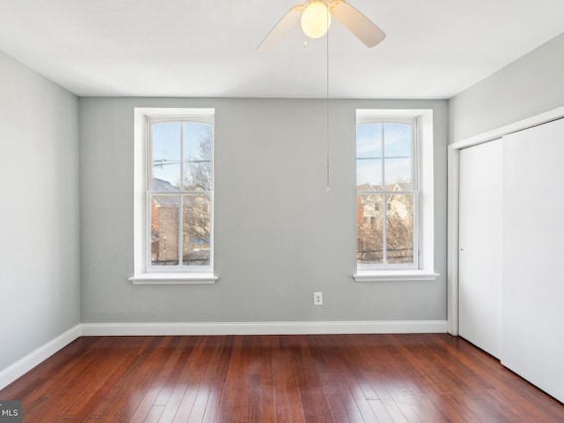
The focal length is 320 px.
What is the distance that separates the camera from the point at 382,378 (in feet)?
8.31

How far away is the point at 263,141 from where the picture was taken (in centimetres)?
340

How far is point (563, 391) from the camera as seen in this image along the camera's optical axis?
2253 mm

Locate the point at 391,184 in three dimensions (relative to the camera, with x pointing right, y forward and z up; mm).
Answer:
(1239, 3720, 306)

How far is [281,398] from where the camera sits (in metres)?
2.23

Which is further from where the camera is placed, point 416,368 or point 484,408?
point 416,368

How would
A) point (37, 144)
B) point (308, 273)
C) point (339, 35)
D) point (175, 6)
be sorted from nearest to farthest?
point (175, 6) < point (339, 35) < point (37, 144) < point (308, 273)

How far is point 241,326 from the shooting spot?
337cm

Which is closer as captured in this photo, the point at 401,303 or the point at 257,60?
the point at 257,60

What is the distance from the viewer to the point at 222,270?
133 inches

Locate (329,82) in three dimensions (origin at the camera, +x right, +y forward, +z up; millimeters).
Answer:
(436, 2996, 1194)

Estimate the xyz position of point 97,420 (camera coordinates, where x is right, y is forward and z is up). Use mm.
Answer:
(-1161, 1980, -1315)

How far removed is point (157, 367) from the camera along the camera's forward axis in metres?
2.67

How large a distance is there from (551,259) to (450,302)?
4.27 feet

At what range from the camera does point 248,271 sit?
3384mm

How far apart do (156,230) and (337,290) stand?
2105 mm

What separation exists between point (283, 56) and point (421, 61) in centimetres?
111

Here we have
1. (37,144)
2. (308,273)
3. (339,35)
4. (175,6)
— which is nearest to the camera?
(175,6)

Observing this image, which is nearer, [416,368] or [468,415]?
[468,415]

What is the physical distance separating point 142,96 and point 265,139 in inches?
53.1

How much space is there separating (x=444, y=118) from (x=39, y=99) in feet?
12.9

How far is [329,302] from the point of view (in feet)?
11.3

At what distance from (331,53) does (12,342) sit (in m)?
3.30
